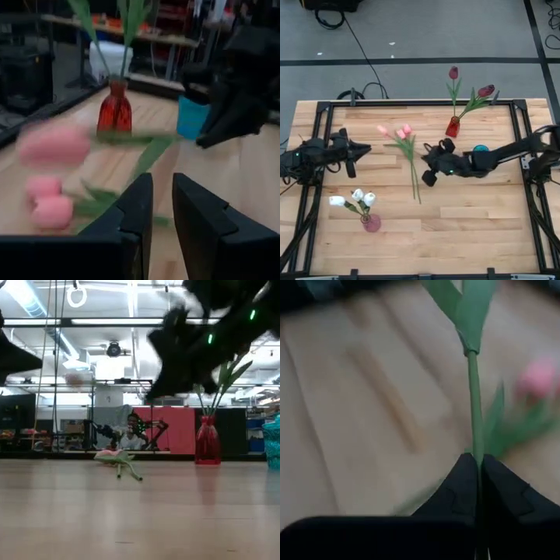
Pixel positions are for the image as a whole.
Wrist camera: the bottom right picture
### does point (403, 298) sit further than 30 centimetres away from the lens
Yes.

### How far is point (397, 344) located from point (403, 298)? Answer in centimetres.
12.8 centimetres.

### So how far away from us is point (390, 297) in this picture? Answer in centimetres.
42.5 centimetres.

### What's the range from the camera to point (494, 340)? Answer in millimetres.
324 millimetres.

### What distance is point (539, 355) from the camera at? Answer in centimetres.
29.5 centimetres.

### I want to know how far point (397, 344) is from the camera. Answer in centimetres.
34.0 centimetres.

